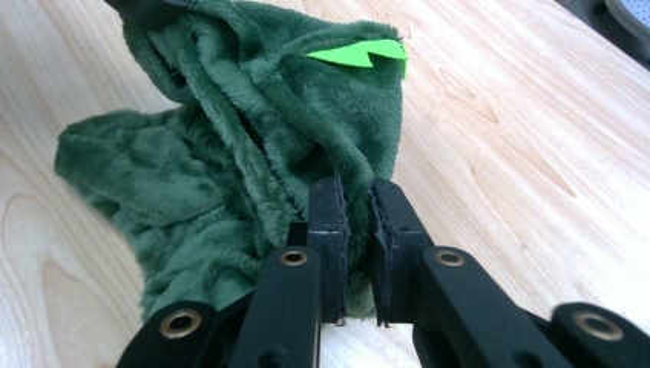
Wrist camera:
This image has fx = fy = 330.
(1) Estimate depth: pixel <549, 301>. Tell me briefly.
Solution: 18.9 cm from the camera.
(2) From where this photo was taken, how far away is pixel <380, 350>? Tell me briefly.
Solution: Roughly 16.3 cm from the viewpoint.
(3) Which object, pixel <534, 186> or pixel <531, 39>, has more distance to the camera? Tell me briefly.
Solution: Pixel <531, 39>, by depth.
